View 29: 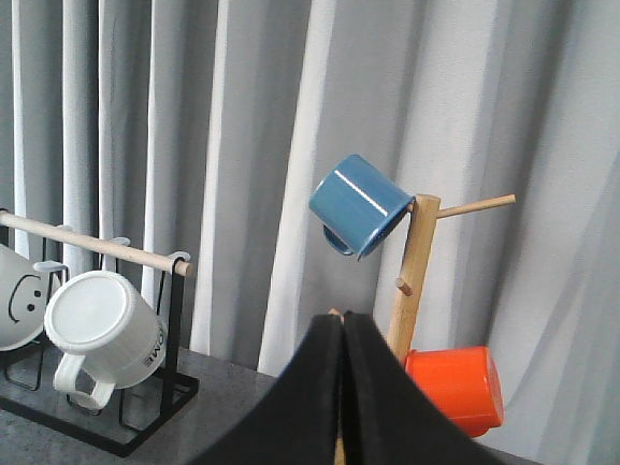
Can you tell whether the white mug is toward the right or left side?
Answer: Left.
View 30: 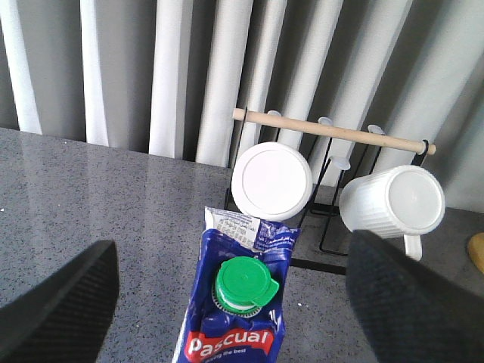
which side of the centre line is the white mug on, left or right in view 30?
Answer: Right.
